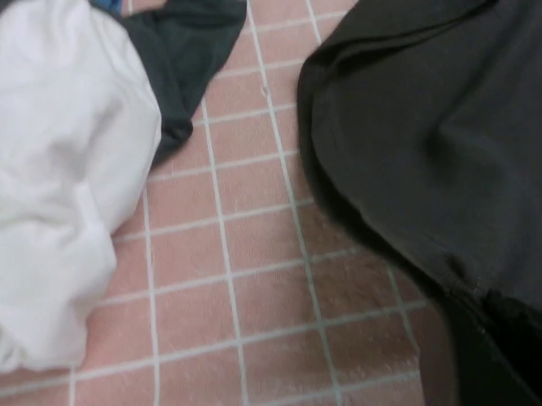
**Question:** Would you say the spot at (43,90) or the spot at (488,220) is farther from the camera?
**Answer:** The spot at (488,220).

